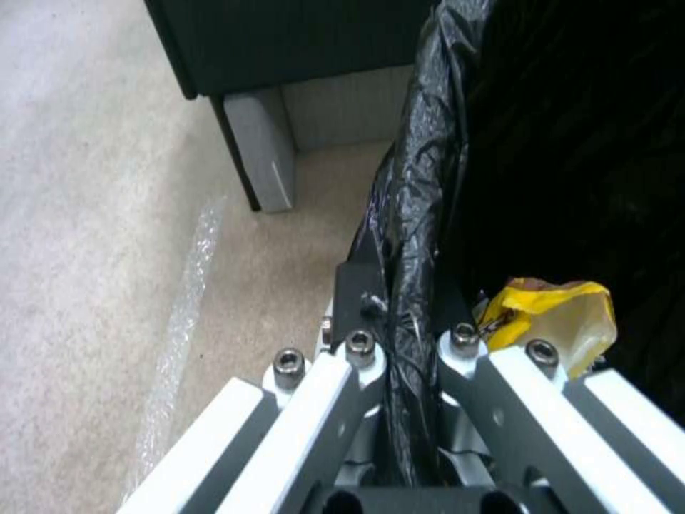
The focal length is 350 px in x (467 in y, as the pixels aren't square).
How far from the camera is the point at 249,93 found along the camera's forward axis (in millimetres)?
442

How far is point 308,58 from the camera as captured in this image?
413 mm

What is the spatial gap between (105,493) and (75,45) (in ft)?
3.472

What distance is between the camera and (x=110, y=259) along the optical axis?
59.6cm

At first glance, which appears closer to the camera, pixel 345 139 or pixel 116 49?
pixel 345 139

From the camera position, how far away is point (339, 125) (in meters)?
0.637

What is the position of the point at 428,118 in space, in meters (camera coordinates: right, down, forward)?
(0.032, -0.040, 0.129)

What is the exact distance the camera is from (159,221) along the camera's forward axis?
62.5cm

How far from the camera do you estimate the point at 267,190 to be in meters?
0.551

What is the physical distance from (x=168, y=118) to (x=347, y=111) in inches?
16.98

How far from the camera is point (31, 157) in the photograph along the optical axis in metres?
0.773

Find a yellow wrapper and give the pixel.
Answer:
(553,314)

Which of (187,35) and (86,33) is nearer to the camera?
(187,35)

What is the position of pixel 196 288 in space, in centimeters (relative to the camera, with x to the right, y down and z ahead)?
(-22.8, 3.2, 54.3)

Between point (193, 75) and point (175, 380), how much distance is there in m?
0.299

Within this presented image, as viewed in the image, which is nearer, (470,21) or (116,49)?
(470,21)

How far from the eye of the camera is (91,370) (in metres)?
0.495

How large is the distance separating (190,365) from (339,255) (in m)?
0.246
